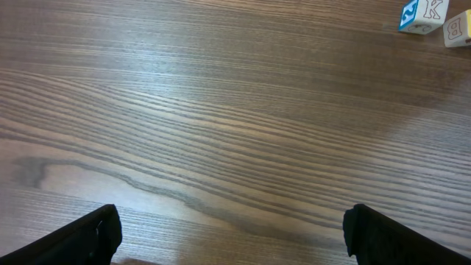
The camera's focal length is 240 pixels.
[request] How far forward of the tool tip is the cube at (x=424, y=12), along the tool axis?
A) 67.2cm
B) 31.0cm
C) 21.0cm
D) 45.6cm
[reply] C
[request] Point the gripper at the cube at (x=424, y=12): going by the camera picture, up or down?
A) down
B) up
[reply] B
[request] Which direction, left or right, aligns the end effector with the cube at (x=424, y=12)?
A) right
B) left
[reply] A
